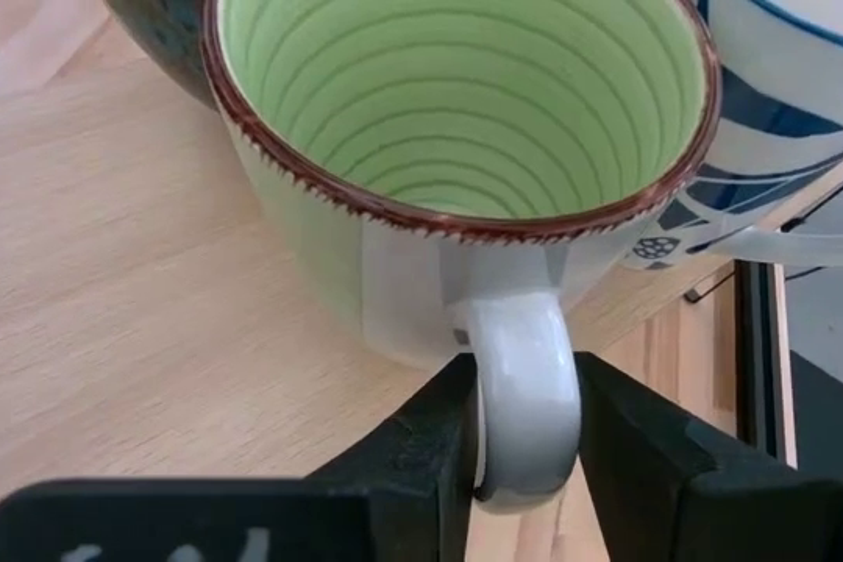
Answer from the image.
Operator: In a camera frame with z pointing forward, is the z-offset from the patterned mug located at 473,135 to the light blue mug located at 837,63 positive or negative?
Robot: negative
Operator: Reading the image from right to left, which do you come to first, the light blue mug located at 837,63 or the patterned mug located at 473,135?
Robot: the light blue mug
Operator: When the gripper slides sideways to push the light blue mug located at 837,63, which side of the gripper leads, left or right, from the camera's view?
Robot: right
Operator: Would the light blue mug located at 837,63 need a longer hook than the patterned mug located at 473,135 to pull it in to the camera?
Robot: no
